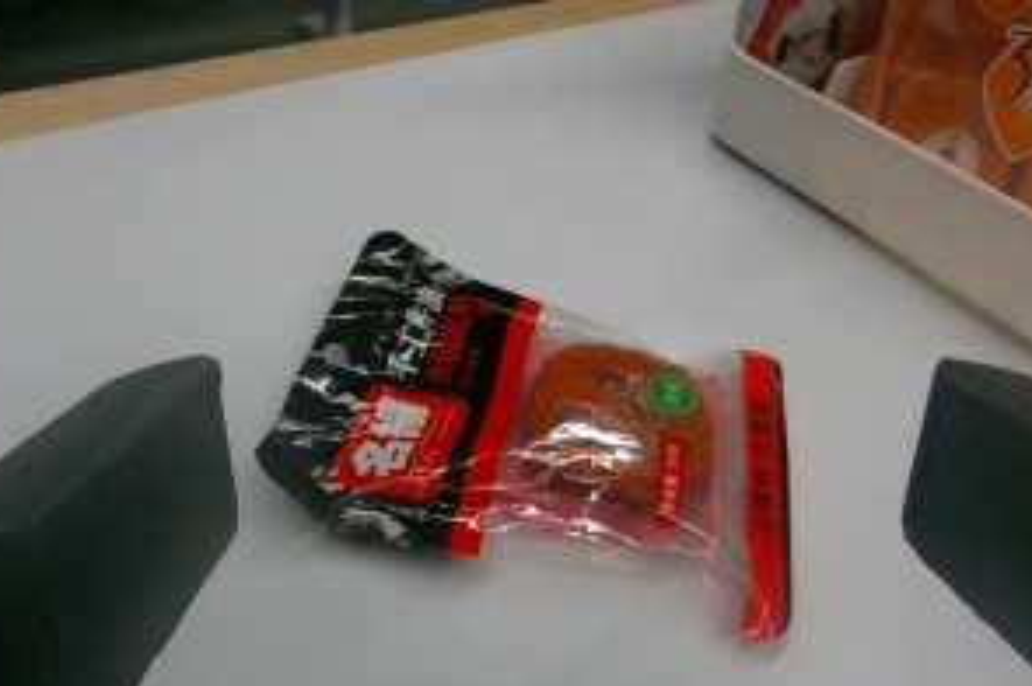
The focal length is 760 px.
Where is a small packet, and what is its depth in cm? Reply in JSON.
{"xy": [481, 418], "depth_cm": 23.2}
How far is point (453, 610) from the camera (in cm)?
20.4
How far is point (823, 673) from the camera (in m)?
0.210
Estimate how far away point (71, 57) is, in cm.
162.8
